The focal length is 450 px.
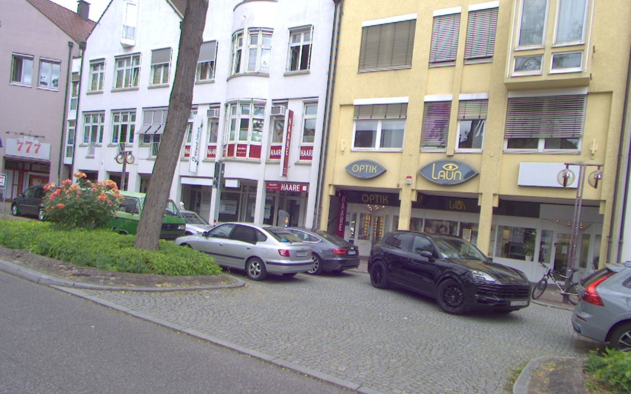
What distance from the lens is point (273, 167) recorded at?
22.2 m

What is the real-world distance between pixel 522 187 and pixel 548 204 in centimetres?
233

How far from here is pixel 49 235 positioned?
983 centimetres

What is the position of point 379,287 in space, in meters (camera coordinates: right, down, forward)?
(1.79, 2.44, 12.30)

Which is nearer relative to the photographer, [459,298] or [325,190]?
[459,298]

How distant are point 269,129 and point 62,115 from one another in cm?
2108

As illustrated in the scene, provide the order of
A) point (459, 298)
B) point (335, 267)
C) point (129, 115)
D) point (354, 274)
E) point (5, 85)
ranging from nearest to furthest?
point (459, 298)
point (335, 267)
point (354, 274)
point (129, 115)
point (5, 85)

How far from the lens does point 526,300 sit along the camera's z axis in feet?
30.4

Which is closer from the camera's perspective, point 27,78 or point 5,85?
point 5,85

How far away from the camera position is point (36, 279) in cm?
785

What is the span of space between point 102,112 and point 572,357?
30.7 meters

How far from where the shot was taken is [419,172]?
59.4ft

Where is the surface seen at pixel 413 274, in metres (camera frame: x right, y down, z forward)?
(2.48, 1.87, 11.03)

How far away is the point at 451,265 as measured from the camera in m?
9.98

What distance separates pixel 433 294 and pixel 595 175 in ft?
21.3

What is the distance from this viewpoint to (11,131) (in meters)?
34.4

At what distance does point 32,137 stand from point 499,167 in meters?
33.6

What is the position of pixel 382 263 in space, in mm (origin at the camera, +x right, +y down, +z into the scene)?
(1875, 1791, 12352)

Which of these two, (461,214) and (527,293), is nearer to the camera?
(527,293)

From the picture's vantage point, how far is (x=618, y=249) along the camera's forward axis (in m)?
14.0

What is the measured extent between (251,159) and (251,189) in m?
4.87

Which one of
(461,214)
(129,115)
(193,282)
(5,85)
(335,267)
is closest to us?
(193,282)

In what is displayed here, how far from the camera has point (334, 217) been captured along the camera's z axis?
25349 millimetres
